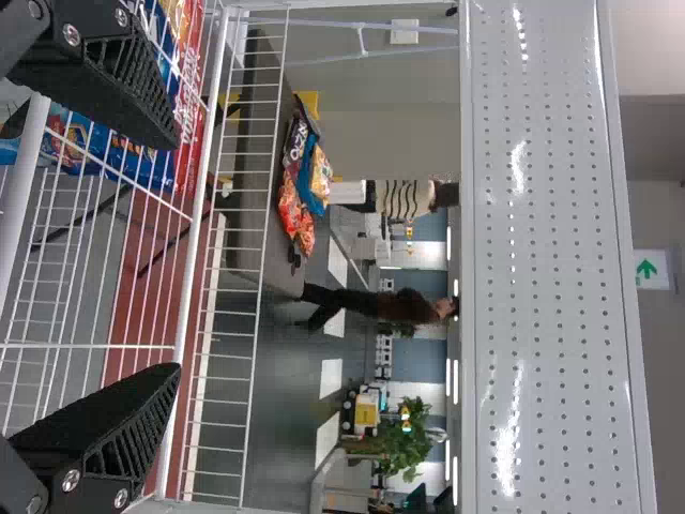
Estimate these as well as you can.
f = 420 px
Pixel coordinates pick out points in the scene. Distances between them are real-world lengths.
* **the spot at pixel (63,472) to the spot at pixel (527,305) straight line:** 46 cm
* **spatial distance the spot at pixel (322,164) to the spot at pixel (587,152):** 124 cm
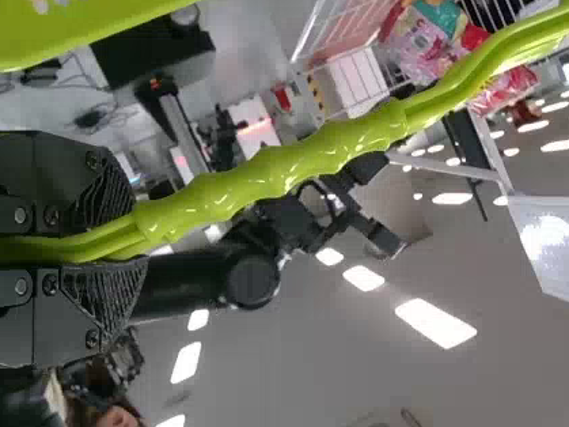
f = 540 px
* **the spot at pixel (78,248) to the spot at pixel (52,220) straight line:** 1 cm
* **spatial distance the spot at pixel (204,295) to the spot at pixel (38,350):** 45 cm
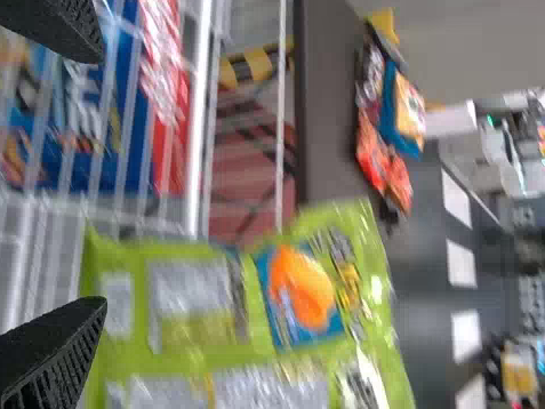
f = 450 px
* **the spot at pixel (523,398) to the green bag @ (247,330) straight line:** 717 cm
* **spatial distance the spot at pixel (390,0) to the spot at pixel (96,79):** 140 cm
